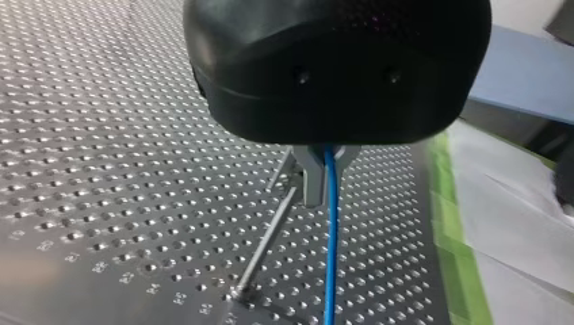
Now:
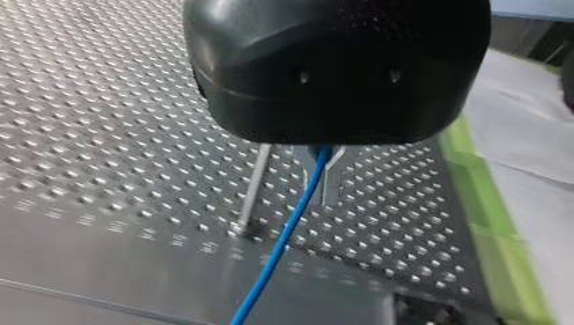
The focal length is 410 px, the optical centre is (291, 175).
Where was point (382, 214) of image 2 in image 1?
[370, 294]
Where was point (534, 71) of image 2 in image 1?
[529, 162]
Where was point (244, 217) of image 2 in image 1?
[243, 282]
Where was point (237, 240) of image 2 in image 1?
[232, 304]
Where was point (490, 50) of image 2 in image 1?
[490, 136]
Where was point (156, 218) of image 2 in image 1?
[160, 273]
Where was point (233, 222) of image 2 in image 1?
[232, 287]
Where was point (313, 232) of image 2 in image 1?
[304, 304]
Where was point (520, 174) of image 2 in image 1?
[504, 267]
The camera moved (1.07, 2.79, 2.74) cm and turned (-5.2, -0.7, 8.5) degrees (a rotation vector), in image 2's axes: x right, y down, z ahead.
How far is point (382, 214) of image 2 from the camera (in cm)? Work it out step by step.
Same point in image 1: (370, 294)
Lens distortion: small
With the camera's turn undone = (370, 294) rotated by (5.2, 0.7, -8.5) degrees = (387, 242)
Disparity in y = 242 − 214 = 28 px
Pixels from centre = 242 − 175 = 67 px
Depth = (focal length × move down − pixels from centre × move ahead) ÷ disparity = (410 × 2.79 − 67 × 2.74) ÷ 28 = (1143.9 − 183.58) ÷ 28 = 960.32 ÷ 28 = 34.3 cm
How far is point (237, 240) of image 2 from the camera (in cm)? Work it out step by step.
Same point in image 1: (232, 304)
Lens distortion: small
With the camera's turn undone = (232, 304) rotated by (5.2, 0.7, -8.5) degrees = (255, 271)
Disparity in y = 271 − 240 = 31 px
Pixels from centre = 271 − 175 = 96 px
Depth = (focal length × move down − pixels from centre × move ahead) ÷ disparity = (410 × 2.79 − 96 × 2.74) ÷ 31 = (1143.9 − 263.04) ÷ 31 = 880.86 ÷ 31 = 28.4 cm
